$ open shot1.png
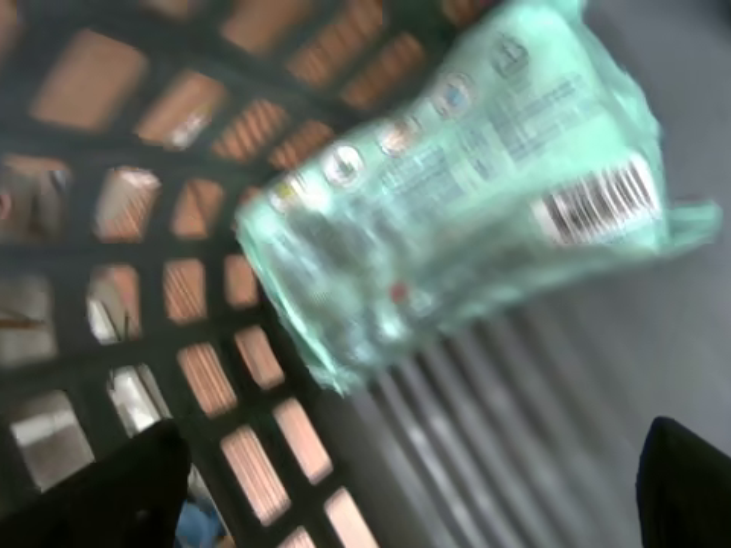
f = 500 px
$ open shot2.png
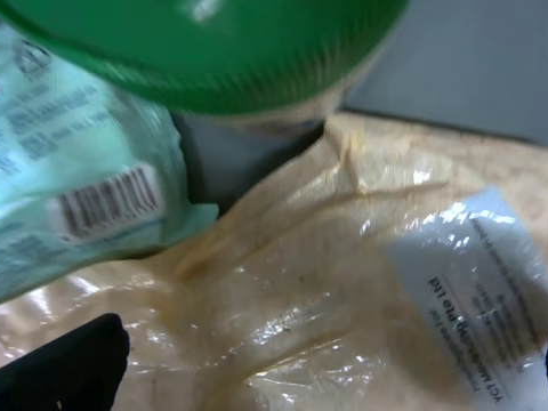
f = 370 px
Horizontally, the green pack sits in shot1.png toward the right.
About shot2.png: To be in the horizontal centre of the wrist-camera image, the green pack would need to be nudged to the right.
